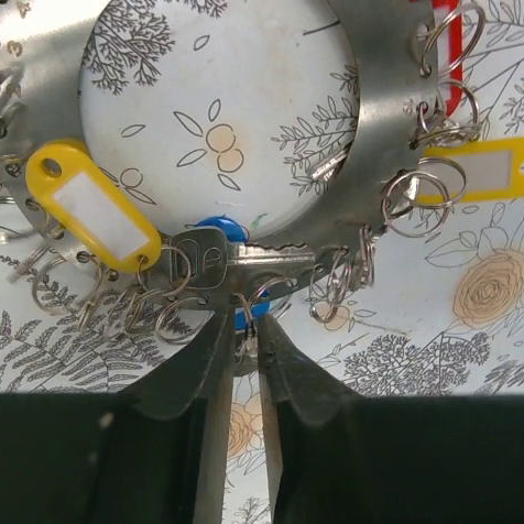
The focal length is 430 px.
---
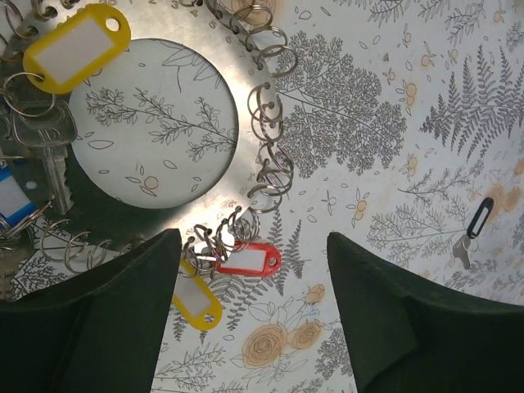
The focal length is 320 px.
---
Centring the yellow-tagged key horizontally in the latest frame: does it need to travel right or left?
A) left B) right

B

